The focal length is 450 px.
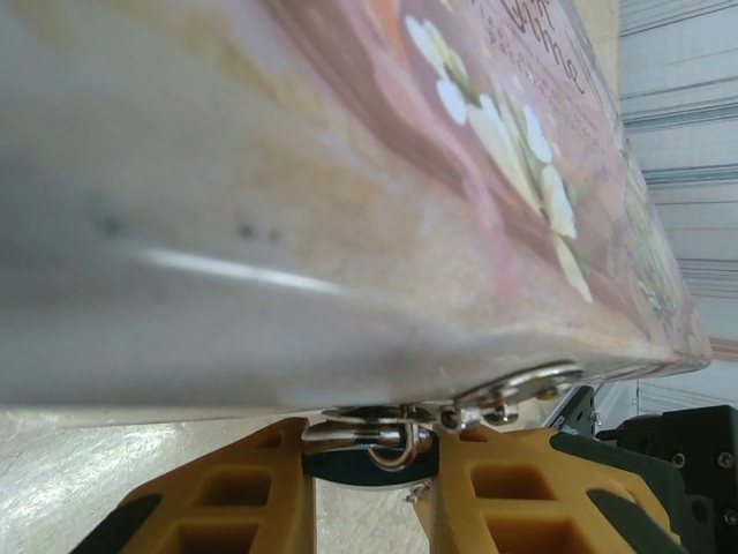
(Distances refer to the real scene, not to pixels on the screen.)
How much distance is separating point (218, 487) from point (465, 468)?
0.038 m

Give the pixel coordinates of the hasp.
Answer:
(519,387)

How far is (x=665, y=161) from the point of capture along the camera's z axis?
563 millimetres

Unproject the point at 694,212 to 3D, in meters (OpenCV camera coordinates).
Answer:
(0.412, -0.080, 0.559)

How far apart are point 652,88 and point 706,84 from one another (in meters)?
0.054

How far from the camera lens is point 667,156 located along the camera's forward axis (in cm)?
56.1

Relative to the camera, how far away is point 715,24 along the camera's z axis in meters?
0.497

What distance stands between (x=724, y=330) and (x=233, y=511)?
0.704 metres

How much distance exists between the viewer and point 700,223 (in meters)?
0.558

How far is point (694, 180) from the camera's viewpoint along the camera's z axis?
0.550 meters

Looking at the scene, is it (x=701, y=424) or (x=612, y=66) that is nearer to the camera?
(x=701, y=424)

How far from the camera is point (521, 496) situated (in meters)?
0.065

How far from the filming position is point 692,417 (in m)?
0.138

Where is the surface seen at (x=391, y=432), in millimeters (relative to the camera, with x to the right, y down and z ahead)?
(4, 25, 73)

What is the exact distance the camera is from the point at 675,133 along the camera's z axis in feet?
1.800

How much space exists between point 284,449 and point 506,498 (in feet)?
0.120

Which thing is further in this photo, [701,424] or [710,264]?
[710,264]

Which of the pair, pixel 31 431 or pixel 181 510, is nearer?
pixel 181 510
